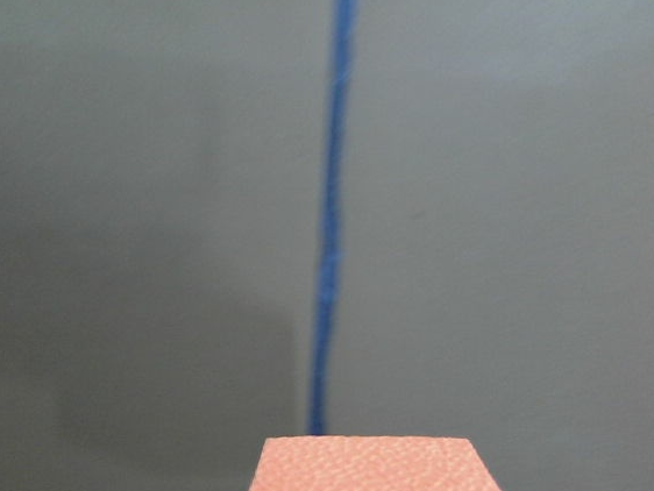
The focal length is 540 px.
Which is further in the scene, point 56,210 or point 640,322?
point 640,322

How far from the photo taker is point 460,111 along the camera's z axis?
0.257 m

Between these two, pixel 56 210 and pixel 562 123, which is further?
pixel 562 123

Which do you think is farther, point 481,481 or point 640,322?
point 640,322

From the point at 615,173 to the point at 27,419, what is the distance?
0.291 meters

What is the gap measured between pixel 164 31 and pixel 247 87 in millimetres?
44

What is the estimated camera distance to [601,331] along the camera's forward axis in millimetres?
257

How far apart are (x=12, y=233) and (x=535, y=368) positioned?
0.243 metres

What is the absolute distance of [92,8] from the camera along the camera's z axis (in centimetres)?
24.4

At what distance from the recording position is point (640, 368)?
0.258 meters

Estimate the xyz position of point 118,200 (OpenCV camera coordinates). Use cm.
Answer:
(-9.2, -2.0, 23.9)

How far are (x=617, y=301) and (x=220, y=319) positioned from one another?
188 mm

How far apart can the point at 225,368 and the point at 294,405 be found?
1.39 inches

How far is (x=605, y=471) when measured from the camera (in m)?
0.253

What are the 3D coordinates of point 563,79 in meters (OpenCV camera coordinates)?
(0.114, -0.080, 0.263)

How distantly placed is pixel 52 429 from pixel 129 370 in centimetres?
4.0

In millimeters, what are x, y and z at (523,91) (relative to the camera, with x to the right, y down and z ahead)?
(94, -74, 261)

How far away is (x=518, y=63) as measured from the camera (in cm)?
26.1

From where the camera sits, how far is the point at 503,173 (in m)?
0.257

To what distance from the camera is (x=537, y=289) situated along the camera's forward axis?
0.255m

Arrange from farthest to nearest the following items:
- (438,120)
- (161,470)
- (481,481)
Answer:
(438,120)
(161,470)
(481,481)

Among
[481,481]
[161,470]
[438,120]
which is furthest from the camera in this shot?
[438,120]

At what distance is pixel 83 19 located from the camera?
9.57 inches
